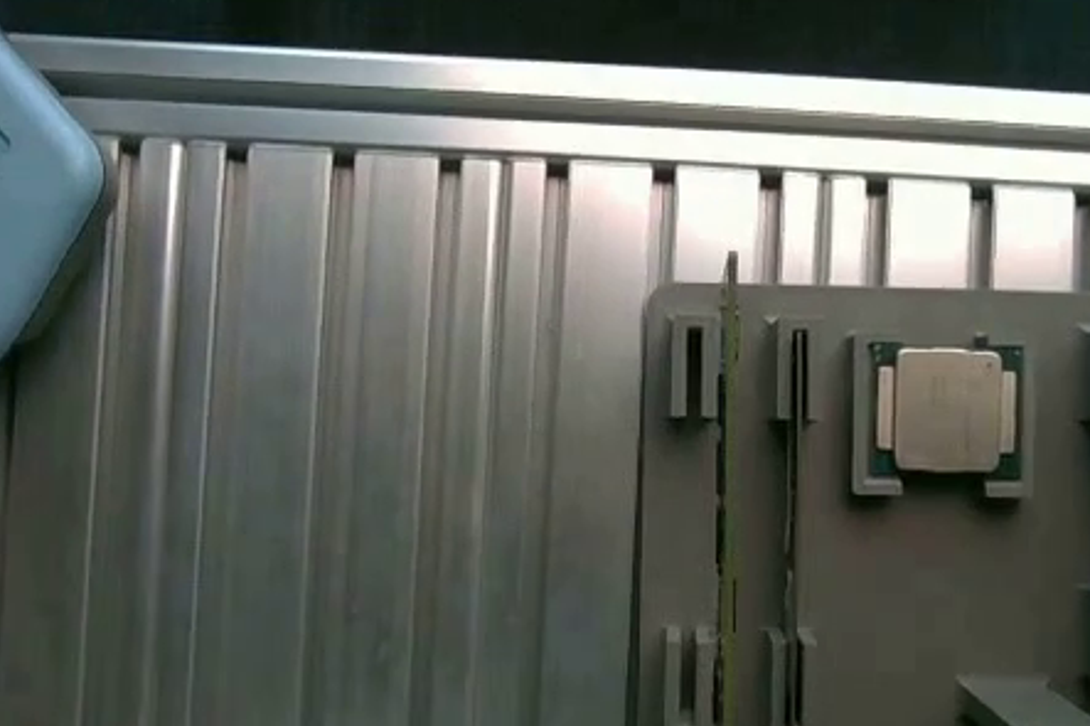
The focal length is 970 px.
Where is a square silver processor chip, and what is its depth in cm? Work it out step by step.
Location: (950, 402)
Opposite edges: (952, 350), (952, 471)
Span in pixels = 471 - 350 = 121 px
Actual span ~ 4.2 cm
Depth = focal length * actual span / span in pixels = 970 * 4.2 / 121 = 33.7 cm
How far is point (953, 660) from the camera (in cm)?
35.0
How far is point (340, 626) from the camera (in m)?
0.352
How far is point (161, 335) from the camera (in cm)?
35.4
